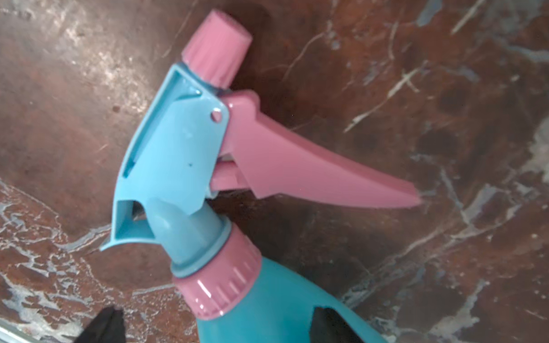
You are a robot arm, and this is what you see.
Order the point at (351,153) and the point at (255,160) by distance to the camera: which is closest? point at (255,160)
If I'm looking through this camera, how far away is the point at (124,62)? Measure in m. Number only. 0.088
What is the depth value of the point at (249,308)? Measure in m. Number only. 0.105
Compute the depth of the point at (86,169) in camera coordinates. Measure in m. Number only. 0.106
Please compute the straight-line distance between the point at (249,308) and the point at (205,325). Measure in m. Number only. 0.017
